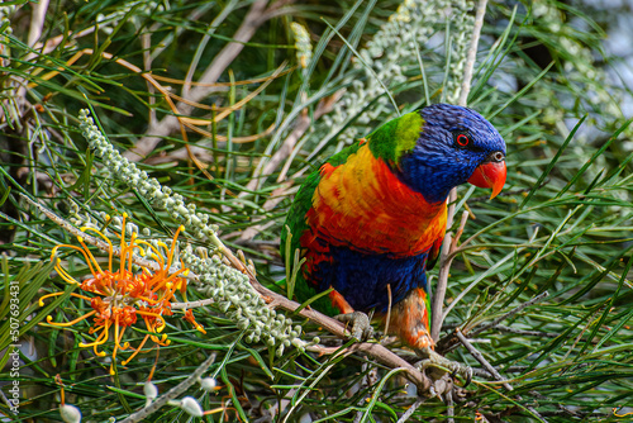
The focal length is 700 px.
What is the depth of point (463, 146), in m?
0.398
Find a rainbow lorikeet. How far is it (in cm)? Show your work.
Pixel: (390, 213)
Endpoints: (319, 309), (466, 109)
Size in the image = √((466 − 319)² + (309 − 109)²) = 248 px
Actual size ≈ 14.5 cm
Depth = focal length × actual size / size in the image = 700 × 14.5 / 248 = 40.9 cm
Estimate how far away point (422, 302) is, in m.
0.446
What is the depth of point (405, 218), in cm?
40.6
